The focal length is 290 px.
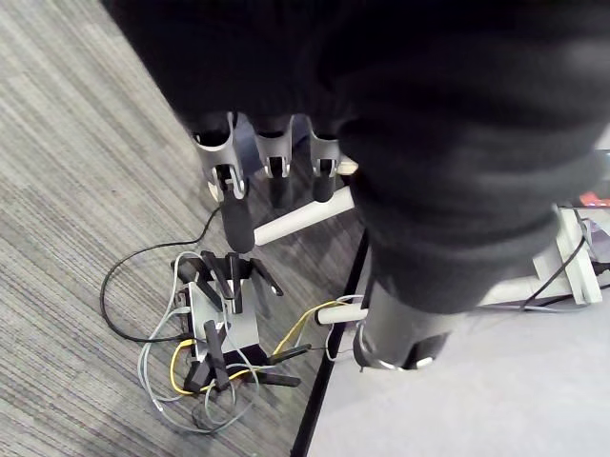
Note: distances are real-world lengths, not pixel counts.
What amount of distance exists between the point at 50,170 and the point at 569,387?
1.089 metres

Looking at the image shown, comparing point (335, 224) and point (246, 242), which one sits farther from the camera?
point (335, 224)

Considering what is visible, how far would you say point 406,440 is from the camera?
2.075 feet

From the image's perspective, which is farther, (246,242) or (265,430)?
(265,430)

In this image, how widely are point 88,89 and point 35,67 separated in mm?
95

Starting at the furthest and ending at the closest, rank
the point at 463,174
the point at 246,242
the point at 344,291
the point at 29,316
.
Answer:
the point at 344,291 > the point at 29,316 > the point at 246,242 > the point at 463,174

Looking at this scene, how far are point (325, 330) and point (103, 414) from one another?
2.202ft

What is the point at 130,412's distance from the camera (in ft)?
1.713

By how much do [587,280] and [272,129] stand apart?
2.517ft

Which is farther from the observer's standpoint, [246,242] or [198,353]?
[198,353]

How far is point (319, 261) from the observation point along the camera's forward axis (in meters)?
1.131

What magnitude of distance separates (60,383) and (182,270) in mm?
278

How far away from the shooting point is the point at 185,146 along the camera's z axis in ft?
2.690

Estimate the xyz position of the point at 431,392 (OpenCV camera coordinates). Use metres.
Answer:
(0.279, 0.359, 0.678)

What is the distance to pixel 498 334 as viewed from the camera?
2.264ft

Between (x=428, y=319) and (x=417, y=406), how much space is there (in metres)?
0.728

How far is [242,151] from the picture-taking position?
0.681m

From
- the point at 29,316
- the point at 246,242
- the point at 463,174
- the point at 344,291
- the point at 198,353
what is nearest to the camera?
the point at 463,174

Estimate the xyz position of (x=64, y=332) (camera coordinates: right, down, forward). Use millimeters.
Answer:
(-427, 157, 489)

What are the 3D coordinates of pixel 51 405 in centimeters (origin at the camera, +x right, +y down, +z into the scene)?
(-41.2, 25.8, 44.7)

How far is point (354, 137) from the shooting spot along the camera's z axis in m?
0.062

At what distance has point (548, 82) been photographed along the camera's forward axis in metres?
0.040

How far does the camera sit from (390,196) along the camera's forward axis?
6.2 cm
